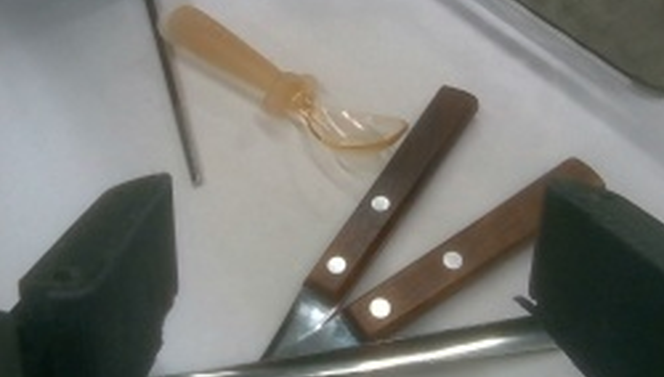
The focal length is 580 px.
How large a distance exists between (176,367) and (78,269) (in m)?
0.116

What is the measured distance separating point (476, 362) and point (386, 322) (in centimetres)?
2.9

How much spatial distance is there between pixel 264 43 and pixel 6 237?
0.133 m

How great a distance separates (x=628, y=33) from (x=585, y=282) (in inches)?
6.52

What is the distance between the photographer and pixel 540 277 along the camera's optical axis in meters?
0.104

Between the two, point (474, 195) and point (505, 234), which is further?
point (474, 195)

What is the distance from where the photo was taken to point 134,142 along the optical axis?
23.0cm

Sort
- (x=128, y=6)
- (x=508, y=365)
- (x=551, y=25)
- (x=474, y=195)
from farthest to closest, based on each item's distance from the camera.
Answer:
(x=128, y=6) > (x=551, y=25) > (x=474, y=195) > (x=508, y=365)

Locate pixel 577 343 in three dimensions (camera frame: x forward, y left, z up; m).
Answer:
(0.092, -0.038, -0.024)

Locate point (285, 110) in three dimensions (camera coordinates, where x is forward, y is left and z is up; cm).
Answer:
(23.4, 1.9, 3.2)

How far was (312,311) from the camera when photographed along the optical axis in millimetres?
177

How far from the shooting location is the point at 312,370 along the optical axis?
0.540 ft

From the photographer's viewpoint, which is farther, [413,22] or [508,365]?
[413,22]

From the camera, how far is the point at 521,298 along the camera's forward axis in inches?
7.09

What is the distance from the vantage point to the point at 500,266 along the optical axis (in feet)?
0.621

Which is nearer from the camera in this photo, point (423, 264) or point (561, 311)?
point (561, 311)

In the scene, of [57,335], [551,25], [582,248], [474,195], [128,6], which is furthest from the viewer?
[128,6]

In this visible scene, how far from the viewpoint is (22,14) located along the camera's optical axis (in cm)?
28.4

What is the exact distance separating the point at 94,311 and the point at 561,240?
71 millimetres

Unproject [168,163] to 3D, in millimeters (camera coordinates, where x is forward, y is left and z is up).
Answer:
(222, 64, 10)

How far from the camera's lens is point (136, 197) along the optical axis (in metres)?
0.090

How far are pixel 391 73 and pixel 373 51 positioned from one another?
0.60 inches

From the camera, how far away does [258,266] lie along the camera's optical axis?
7.65 inches
